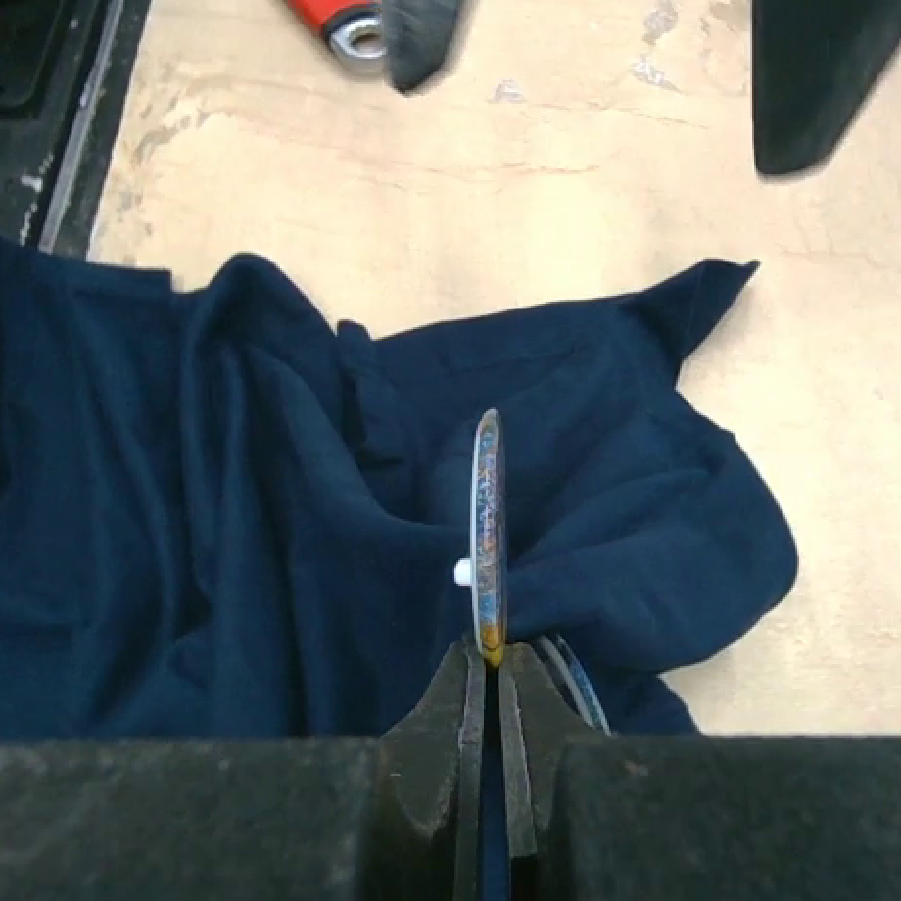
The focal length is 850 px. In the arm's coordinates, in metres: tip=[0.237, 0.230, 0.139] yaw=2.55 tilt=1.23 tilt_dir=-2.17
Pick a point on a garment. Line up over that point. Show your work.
Garment: pixel (147, 567)
Where the gripper would land: (493, 651)
Error right in the image: about -0.109 m
Error up in the image: about 0.055 m
Image right, in the arm's axes = (cos(yaw), sin(yaw)) = (cos(2.55), sin(2.55)) = (-0.830, 0.558)
Image up, in the arm's axes = (-sin(yaw), cos(yaw)) = (-0.558, -0.830)
Move = error right * image right + error up * image up = -0.109 * (-0.830, 0.558) + 0.055 * (-0.558, -0.830) = (0.060, -0.106) m
Goal = tip + move = (0.237, 0.230) + (0.060, -0.106) = (0.297, 0.124) m
Length of the move = sqrt(0.060^2 + (-0.106)^2) = 0.122 m
Lined up to begin with (within 0.02 m)? 0.122 >= 0.02, so no
